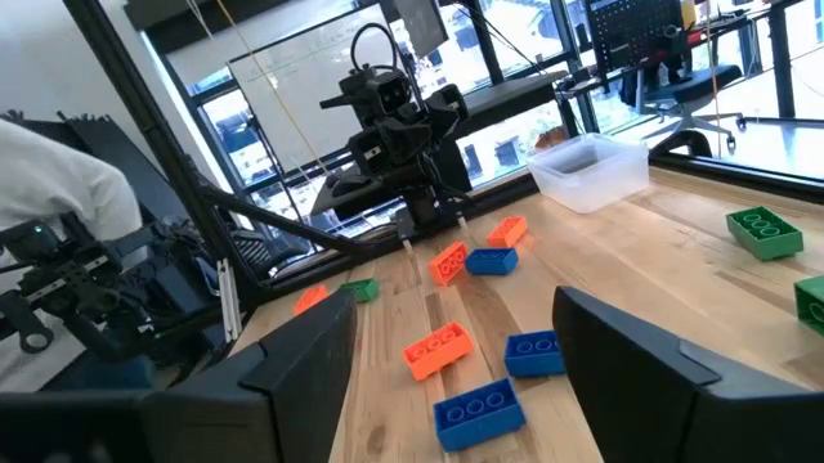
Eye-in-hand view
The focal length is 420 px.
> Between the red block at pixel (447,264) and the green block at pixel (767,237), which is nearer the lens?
green block
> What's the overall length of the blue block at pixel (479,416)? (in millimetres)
63
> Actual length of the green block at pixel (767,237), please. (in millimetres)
68
